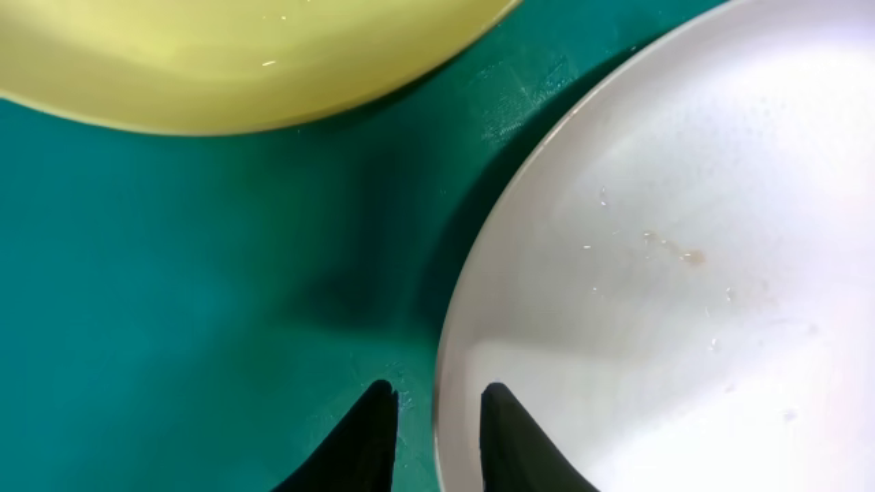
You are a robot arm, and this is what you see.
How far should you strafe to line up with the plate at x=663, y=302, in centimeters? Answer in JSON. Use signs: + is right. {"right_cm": 5.7}
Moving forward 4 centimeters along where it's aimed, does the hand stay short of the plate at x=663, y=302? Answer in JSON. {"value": false}
